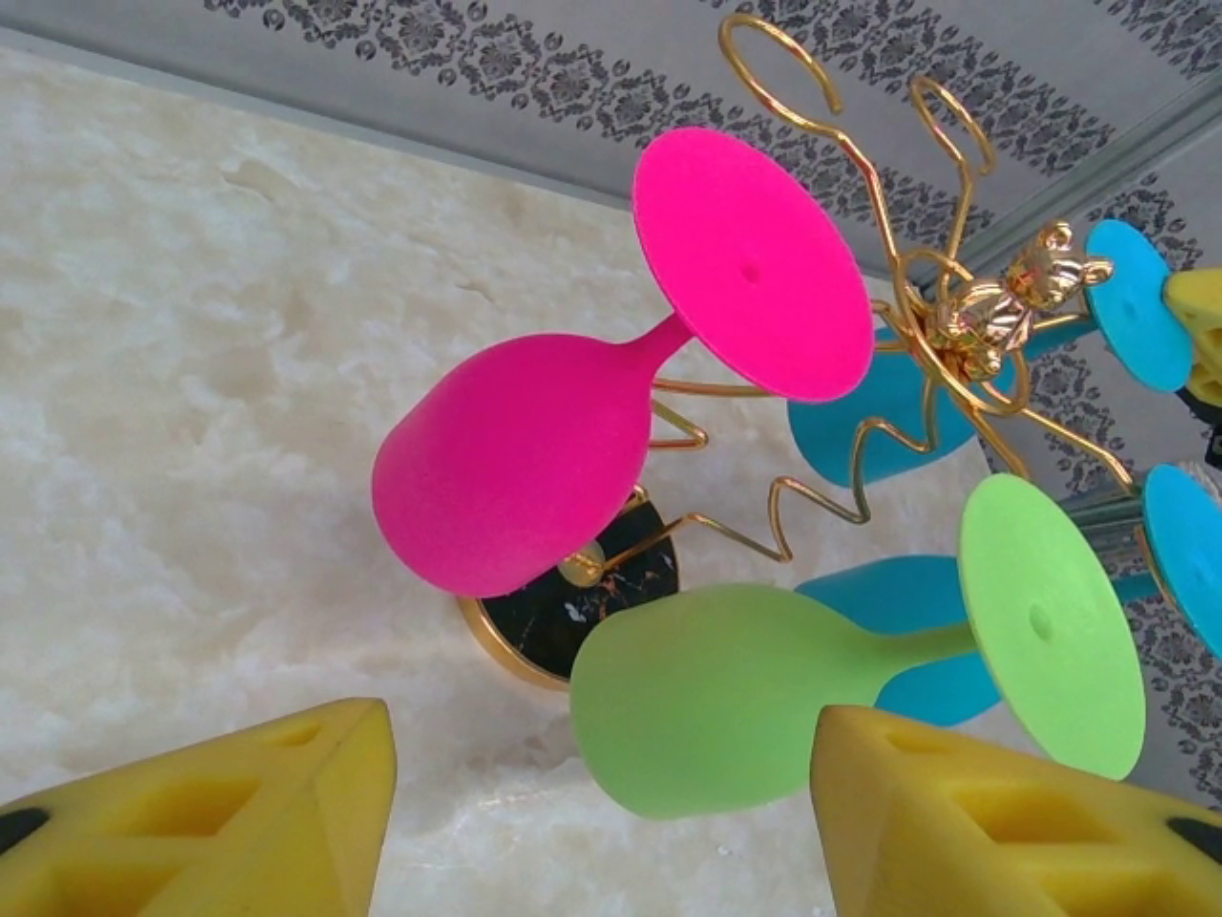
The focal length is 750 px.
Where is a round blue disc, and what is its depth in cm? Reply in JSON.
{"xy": [1148, 339], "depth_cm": 30.5}
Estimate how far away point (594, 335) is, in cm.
58.2
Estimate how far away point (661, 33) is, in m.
0.551
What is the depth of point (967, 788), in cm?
7.0
